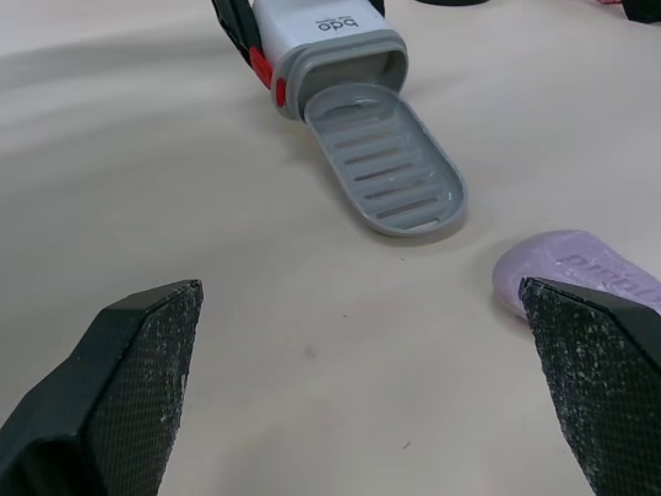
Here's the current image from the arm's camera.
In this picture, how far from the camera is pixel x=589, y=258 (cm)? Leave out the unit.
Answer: 18
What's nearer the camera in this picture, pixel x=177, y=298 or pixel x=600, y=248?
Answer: pixel x=177, y=298
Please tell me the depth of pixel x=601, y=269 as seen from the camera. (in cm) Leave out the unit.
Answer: 18
